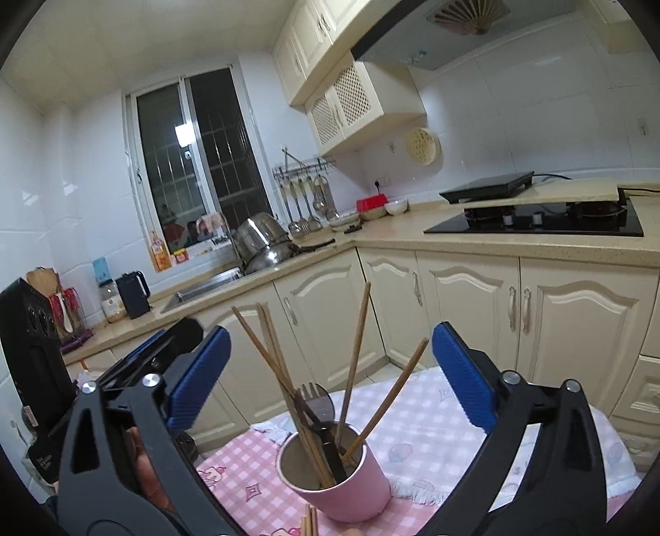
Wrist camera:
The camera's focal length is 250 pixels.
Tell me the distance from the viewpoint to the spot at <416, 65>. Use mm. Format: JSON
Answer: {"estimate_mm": 931}
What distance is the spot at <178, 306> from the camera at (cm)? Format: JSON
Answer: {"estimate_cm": 96.9}
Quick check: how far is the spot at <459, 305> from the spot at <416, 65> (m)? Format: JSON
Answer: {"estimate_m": 1.095}
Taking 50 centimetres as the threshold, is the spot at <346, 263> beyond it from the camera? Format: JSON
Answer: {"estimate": true}
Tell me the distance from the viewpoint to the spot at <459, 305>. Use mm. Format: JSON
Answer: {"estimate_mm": 765}
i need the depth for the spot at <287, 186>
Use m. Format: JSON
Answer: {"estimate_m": 1.670}
